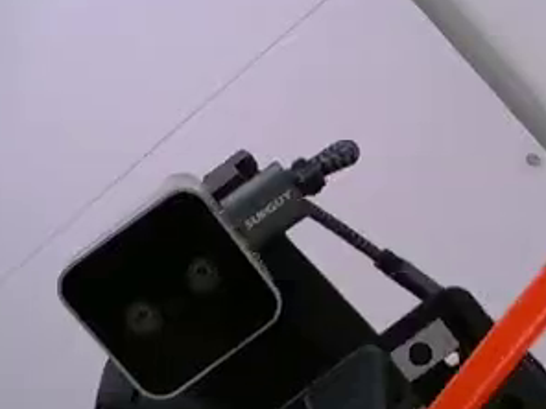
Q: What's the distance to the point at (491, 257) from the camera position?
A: 83.0 cm
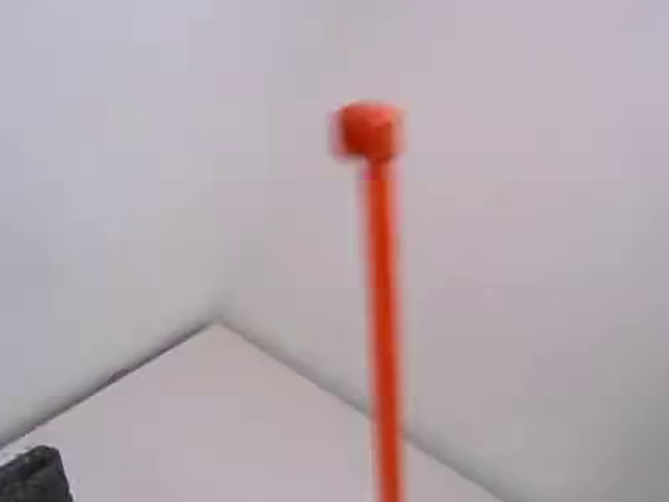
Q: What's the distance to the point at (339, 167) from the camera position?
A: 96.5 cm
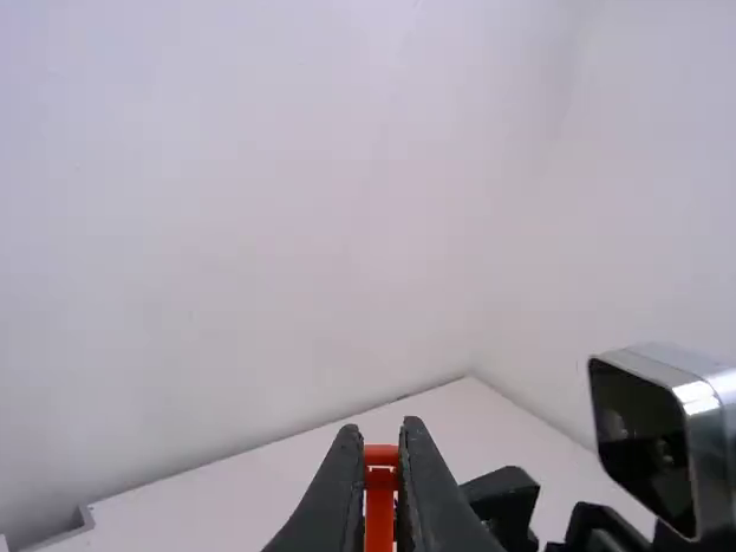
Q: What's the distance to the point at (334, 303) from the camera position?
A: 66.0 cm
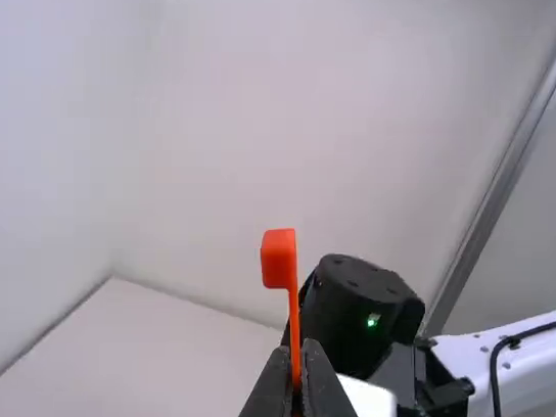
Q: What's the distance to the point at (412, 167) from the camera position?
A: 88.1 cm
